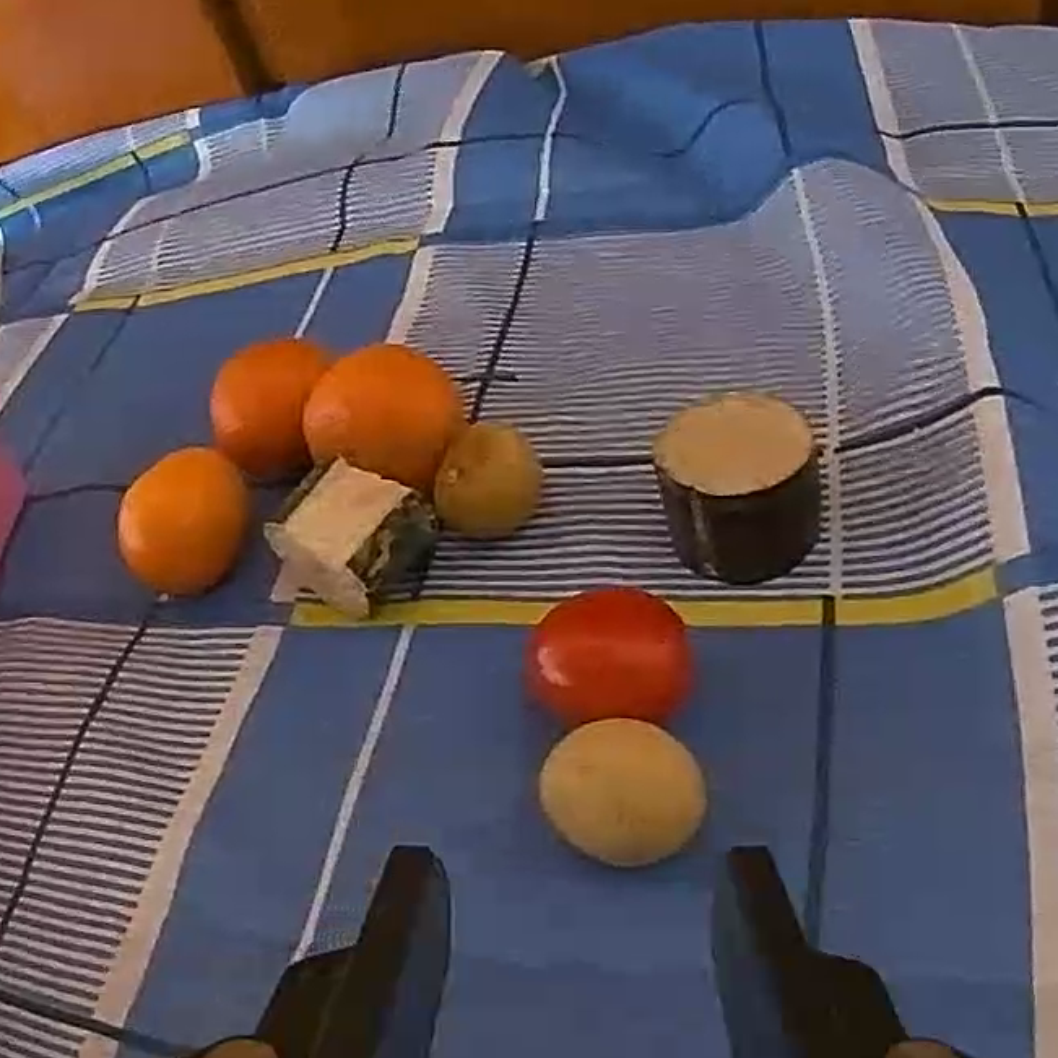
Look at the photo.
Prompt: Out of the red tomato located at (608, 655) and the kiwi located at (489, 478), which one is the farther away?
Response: The kiwi

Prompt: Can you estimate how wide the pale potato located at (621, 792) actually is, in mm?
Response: 30mm

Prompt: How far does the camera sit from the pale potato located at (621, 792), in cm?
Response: 16.7cm

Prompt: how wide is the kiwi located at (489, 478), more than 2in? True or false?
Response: False

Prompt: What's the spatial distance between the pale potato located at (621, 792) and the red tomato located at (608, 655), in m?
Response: 0.028m

